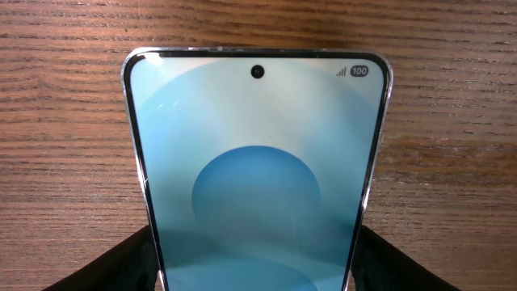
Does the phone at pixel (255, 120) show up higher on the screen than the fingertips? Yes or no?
yes
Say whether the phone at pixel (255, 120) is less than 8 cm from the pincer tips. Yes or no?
yes
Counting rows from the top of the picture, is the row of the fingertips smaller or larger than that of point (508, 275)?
smaller
